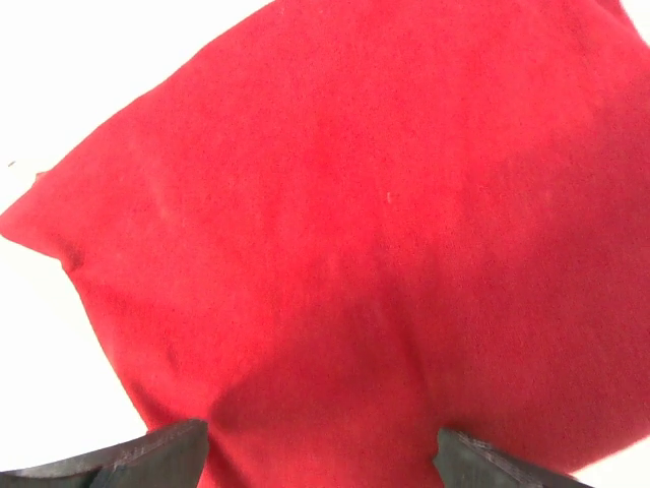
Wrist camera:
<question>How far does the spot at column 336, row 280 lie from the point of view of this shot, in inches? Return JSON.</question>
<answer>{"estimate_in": 5.9}</answer>
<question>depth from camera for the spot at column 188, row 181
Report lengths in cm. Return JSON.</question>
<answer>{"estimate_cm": 16.4}</answer>
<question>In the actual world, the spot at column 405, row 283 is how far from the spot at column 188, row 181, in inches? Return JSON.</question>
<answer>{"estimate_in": 3.8}</answer>
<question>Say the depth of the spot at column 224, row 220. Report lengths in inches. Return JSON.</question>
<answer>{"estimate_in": 6.2}</answer>
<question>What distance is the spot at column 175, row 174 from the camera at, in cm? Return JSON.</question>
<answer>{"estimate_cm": 16.6}</answer>
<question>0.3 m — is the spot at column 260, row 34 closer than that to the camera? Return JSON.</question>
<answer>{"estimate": true}</answer>
